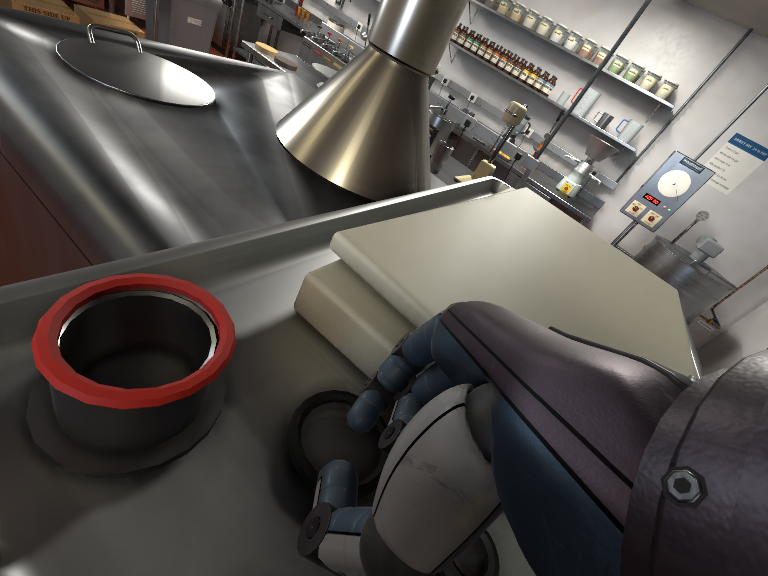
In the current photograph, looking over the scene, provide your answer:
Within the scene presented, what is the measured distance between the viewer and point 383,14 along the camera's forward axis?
0.462 metres

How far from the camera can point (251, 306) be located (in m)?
0.207

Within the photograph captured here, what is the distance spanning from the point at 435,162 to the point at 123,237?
1.898 metres

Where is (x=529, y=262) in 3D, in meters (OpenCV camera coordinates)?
(0.128, -0.022, 0.321)

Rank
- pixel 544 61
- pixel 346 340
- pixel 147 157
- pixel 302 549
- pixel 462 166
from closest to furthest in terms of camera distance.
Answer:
1. pixel 302 549
2. pixel 346 340
3. pixel 147 157
4. pixel 462 166
5. pixel 544 61

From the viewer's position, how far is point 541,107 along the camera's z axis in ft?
12.052

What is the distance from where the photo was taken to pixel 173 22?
3187mm

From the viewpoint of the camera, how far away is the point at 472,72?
12.906 feet

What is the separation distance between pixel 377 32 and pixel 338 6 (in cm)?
517.4

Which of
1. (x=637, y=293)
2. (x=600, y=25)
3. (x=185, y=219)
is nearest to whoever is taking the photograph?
(x=185, y=219)

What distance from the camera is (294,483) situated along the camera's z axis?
0.485 feet

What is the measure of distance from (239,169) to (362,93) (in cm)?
19.5

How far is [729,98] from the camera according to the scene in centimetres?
293.6

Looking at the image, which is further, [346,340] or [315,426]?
[346,340]

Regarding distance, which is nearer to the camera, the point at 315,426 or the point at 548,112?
the point at 315,426

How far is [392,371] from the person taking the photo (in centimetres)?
14.9

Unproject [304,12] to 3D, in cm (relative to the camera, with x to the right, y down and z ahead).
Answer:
(-90.4, -313.1, 413.7)

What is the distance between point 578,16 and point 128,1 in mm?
4830

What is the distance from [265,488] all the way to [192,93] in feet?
1.820

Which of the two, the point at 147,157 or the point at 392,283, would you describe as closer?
the point at 392,283

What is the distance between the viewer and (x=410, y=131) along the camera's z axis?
511 millimetres

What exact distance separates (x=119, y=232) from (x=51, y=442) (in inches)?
8.91

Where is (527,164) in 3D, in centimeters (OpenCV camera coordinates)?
(88.9, -76.5, 225.6)
